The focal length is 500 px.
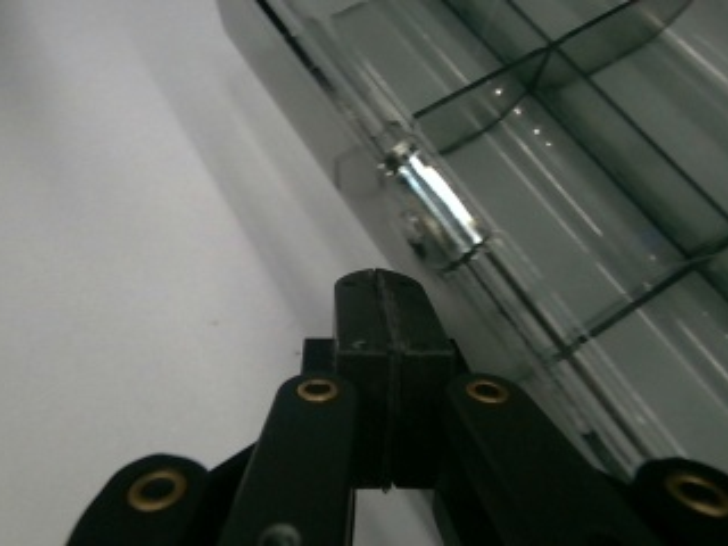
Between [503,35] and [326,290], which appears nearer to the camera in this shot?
[326,290]

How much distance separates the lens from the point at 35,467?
10.6cm

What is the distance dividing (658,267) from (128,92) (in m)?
0.156

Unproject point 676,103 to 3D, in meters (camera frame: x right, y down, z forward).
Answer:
(0.089, -0.048, 0.148)

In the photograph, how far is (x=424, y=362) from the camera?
2.76 inches

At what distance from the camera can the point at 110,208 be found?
13.1 centimetres

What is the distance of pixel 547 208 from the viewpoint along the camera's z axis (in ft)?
0.446

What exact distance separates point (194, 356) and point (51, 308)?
1.59 inches

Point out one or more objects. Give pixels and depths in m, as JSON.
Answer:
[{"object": "small metal latch", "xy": [433, 208], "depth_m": 0.082}]

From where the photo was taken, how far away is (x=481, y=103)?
0.143m

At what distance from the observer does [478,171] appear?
0.139 meters

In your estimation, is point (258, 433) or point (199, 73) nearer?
point (258, 433)

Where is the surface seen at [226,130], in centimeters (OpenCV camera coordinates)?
(-4.0, -4.2, 14.1)

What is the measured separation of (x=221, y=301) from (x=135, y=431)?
0.036 m

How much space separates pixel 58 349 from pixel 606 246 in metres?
0.141

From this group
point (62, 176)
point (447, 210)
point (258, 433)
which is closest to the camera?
point (447, 210)

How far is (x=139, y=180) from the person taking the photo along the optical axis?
13.4 centimetres

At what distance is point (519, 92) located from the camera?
0.143 m
